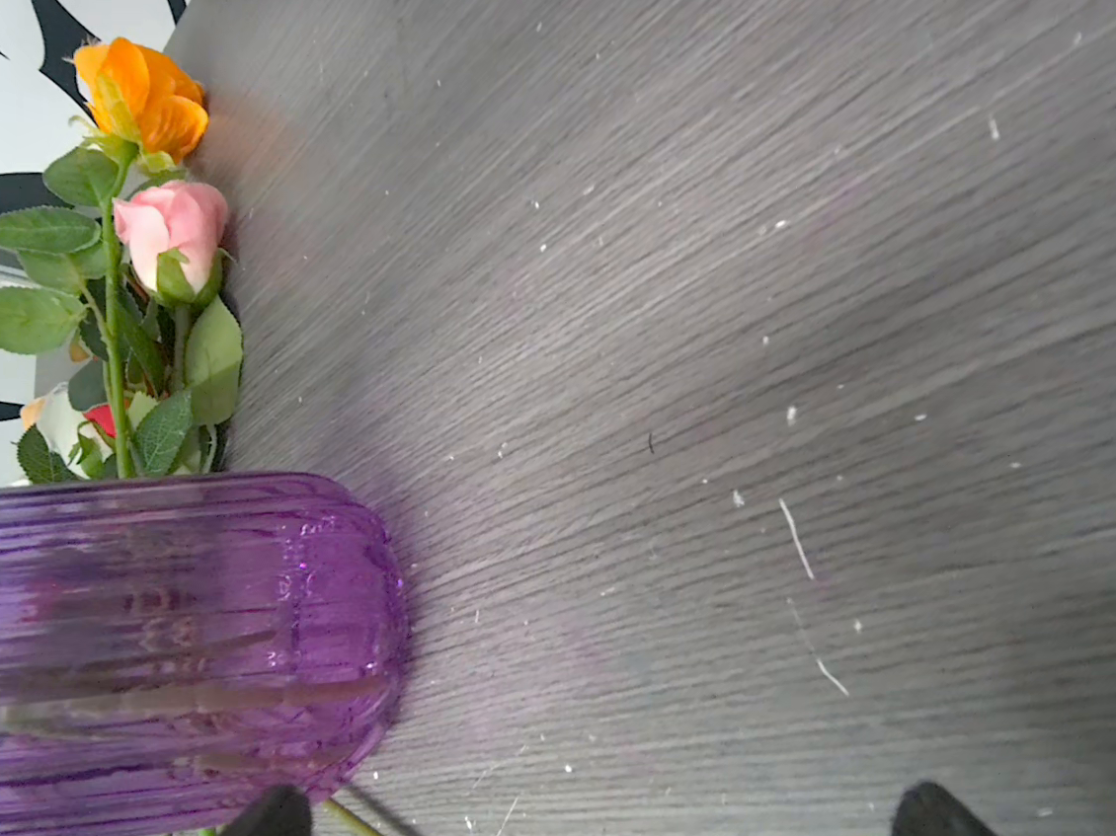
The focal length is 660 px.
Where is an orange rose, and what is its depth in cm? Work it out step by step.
Location: (145, 99)
Opposite edges: (118, 135), (160, 53)
Size in pixels = √((160 − 118)² + (135 − 53)²) = 92 px
True size ≈ 5.4 cm
Distance = focal length × true size / size in pixels = 660 × 5.4 / 92 = 38.7 cm
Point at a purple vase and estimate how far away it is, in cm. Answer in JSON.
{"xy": [7, 670], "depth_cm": 16.0}
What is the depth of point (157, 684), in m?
0.174
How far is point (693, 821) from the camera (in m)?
0.148
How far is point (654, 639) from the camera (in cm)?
16.0
